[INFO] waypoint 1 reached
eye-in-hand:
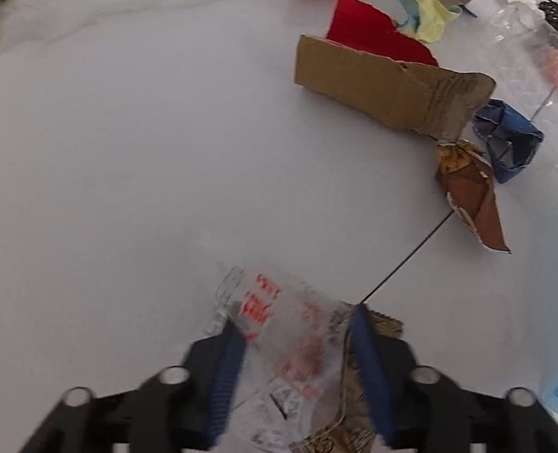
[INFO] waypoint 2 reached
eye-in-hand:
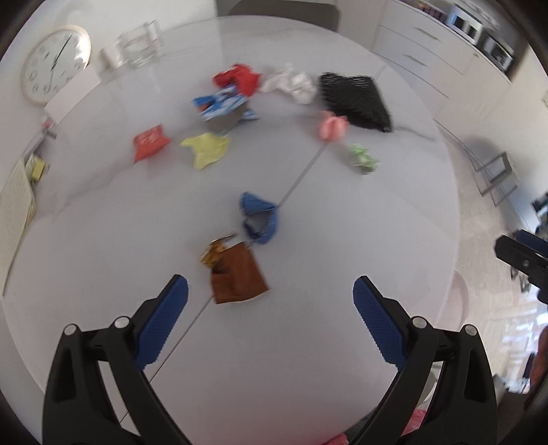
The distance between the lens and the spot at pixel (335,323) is 0.182 m.
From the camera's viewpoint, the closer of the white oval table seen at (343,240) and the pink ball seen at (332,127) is the white oval table.
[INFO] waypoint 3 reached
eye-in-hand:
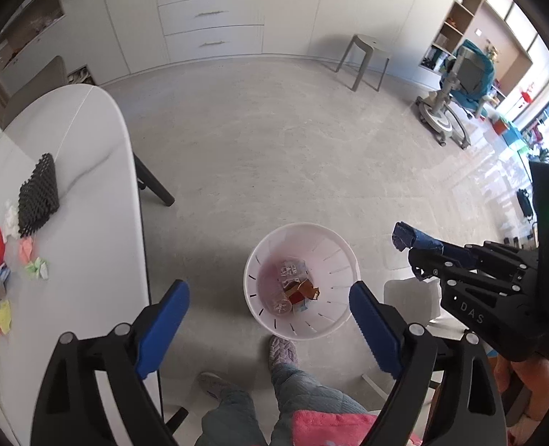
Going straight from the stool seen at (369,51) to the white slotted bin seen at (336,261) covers 1.547 m.
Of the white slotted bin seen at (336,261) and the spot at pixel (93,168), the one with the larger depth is the white slotted bin seen at (336,261).
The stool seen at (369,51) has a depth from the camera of 1.122 m.
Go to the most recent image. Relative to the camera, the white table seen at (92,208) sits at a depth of 0.225 m.
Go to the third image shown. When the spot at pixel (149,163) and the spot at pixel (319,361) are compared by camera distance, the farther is the spot at pixel (149,163).
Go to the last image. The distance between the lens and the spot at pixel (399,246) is 0.169 m.
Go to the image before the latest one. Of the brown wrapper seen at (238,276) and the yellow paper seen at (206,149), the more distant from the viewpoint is the yellow paper.
